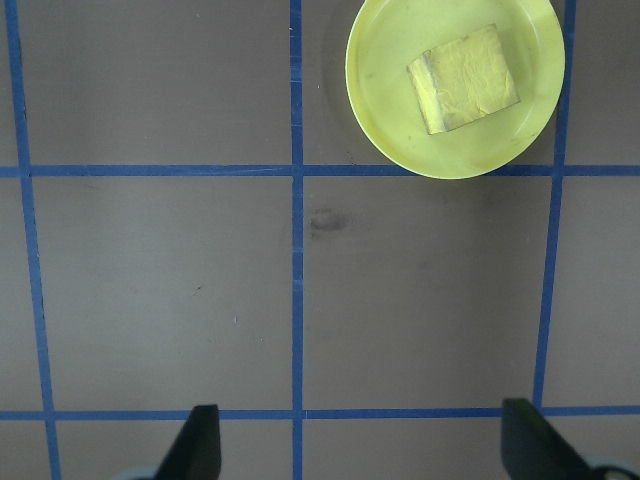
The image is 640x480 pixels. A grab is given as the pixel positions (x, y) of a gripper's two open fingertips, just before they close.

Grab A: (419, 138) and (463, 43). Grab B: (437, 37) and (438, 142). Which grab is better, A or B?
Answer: B

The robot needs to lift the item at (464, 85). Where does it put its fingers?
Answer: [[433, 35], [482, 130]]

